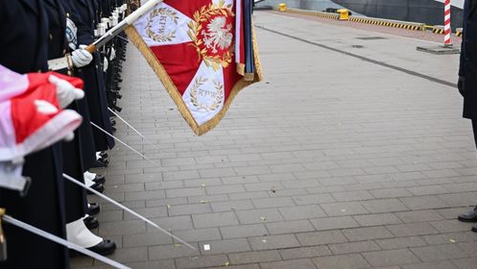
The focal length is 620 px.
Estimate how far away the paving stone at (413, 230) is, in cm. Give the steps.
Edges: (390, 232), (435, 228)
Physical size ≈ 32.0 cm
Apparent size = √((435 − 390)² + (232 − 228)²) = 45 px
Depth = focal length × physical size ÷ apparent size = 620 × 32.0 ÷ 45 = 440.9 cm
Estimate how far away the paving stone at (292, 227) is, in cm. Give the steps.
Edges: (265, 229), (314, 226)
Physical size ≈ 35.4 cm
Apparent size = √((314 − 265)² + (229 − 226)²) = 49 px
Depth = focal length × physical size ÷ apparent size = 620 × 35.4 ÷ 49 = 447.9 cm
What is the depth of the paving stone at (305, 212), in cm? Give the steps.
Edges: (280, 216), (325, 212)
Physical size ≈ 34.9 cm
Apparent size = √((325 − 280)² + (216 − 212)²) = 45 px
Depth = focal length × physical size ÷ apparent size = 620 × 34.9 ÷ 45 = 480.8 cm
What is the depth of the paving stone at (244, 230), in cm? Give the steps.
Edges: (221, 232), (266, 229)
Physical size ≈ 32.4 cm
Apparent size = √((266 − 221)² + (232 − 229)²) = 45 px
Depth = focal length × physical size ÷ apparent size = 620 × 32.4 ÷ 45 = 446.4 cm
